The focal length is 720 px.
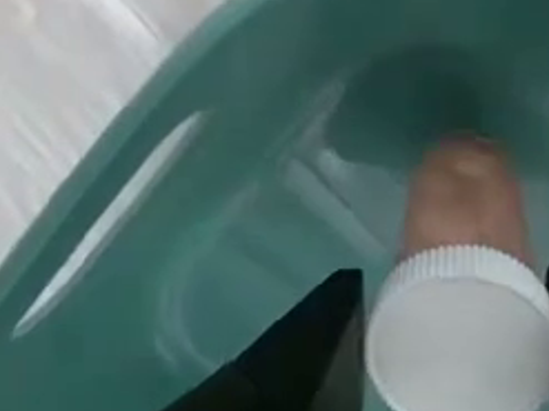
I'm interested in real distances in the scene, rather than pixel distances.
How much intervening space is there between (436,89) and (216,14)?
0.05 m

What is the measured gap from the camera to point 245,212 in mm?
172

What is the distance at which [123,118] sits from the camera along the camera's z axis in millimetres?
165

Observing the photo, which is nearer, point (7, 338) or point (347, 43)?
point (347, 43)

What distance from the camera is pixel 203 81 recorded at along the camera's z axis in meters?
0.16

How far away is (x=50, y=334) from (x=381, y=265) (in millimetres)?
83

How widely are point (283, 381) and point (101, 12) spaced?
115 mm

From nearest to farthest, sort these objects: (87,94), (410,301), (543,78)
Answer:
(410,301) → (543,78) → (87,94)

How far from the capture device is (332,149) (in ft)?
0.53

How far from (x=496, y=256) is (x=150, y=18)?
0.329 ft

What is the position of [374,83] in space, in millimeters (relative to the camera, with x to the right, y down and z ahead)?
(22, -26, 156)

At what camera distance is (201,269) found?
7.04 inches

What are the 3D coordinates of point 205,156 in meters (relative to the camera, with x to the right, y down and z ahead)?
(-0.015, -0.011, 0.168)

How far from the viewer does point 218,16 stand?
155 mm

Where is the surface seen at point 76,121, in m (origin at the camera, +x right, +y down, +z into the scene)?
(-0.044, -0.019, 0.174)

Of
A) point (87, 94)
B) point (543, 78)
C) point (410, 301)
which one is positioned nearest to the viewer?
point (410, 301)

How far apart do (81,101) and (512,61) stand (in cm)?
9.6

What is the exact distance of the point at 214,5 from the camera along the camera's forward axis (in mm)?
158

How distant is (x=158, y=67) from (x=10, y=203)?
5.1 centimetres

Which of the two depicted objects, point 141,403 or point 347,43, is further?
point 141,403

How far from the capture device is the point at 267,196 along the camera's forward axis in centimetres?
16.9

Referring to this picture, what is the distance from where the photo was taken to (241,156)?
167mm

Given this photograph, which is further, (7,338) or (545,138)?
(7,338)
